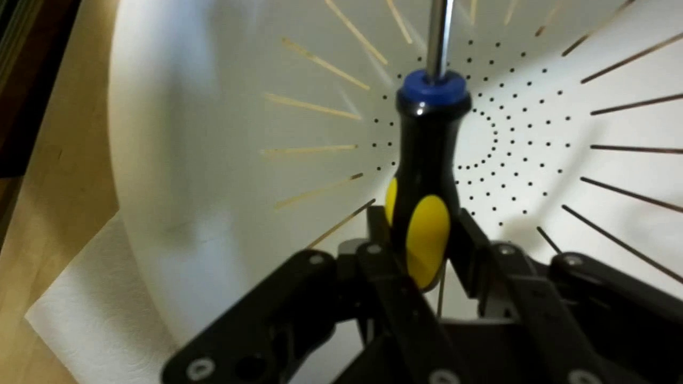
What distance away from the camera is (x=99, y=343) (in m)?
0.36

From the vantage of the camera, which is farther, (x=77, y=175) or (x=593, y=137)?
(x=77, y=175)

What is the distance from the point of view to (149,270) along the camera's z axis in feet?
0.48

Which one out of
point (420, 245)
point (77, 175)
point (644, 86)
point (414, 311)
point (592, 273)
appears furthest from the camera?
point (77, 175)

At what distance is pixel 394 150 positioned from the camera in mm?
261

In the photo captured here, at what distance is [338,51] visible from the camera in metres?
0.22

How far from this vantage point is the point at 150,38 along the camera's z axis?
0.14m

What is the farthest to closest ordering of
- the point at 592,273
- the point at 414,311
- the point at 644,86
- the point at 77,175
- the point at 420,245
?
1. the point at 77,175
2. the point at 644,86
3. the point at 420,245
4. the point at 592,273
5. the point at 414,311

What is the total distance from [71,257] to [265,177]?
26.5 cm

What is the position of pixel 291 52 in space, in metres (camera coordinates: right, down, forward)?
(-0.027, -0.072, 0.198)

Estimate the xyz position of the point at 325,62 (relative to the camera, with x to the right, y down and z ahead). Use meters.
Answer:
(-0.010, -0.075, 0.222)

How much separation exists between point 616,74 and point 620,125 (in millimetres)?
27

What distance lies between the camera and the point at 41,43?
43.8cm

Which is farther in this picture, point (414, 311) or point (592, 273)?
point (592, 273)

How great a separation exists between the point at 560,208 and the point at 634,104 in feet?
0.22

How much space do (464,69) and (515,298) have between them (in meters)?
0.19

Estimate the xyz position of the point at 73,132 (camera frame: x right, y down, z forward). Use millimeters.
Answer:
(-230, -53, 333)

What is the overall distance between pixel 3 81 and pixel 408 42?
458mm

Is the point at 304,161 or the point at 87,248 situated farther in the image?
the point at 87,248

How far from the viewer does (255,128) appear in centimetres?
18.9

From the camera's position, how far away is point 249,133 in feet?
0.61

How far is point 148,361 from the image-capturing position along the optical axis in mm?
346

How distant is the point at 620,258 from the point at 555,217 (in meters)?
0.04
